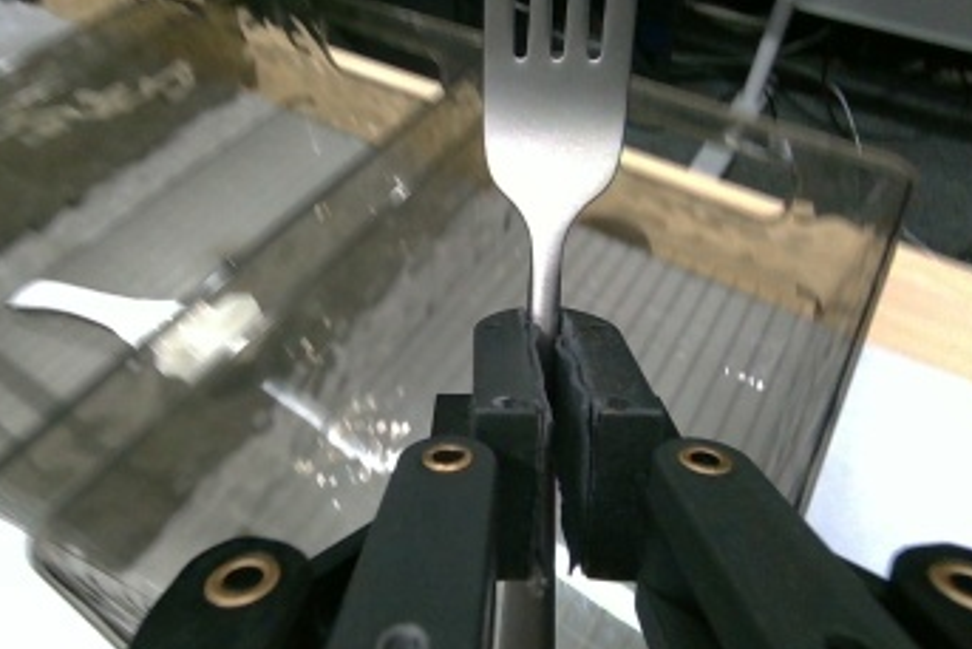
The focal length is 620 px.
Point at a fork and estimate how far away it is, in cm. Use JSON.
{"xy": [551, 94], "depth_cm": 8.5}
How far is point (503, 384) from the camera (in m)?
0.080
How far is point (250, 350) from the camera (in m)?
0.183
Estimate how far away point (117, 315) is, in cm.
26.3
